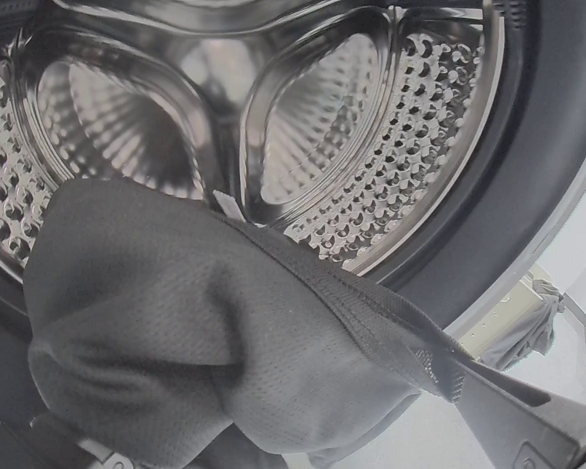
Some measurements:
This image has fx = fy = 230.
i need the depth for the point at (338, 128)
No need to be exact. 13 inches
Which of these is closer to the viewer: the point at (370, 38) or the point at (442, 286)? the point at (442, 286)
Does the gap between the lens and the point at (292, 188) exceed 30 inches? Return a boolean. false
Tell me the distance from the viewpoint to the point at (288, 149). No need to be exact. 13 inches
Could you estimate how far the point at (496, 233) is from the camera? No need to be exact. 5 inches
How far does the point at (237, 147) lie from the point of view of this shot? No need to be exact. 11 inches
Estimate how far the point at (338, 128) lies from the point at (370, 38) in the physical scene. No need to be exact. 6 inches
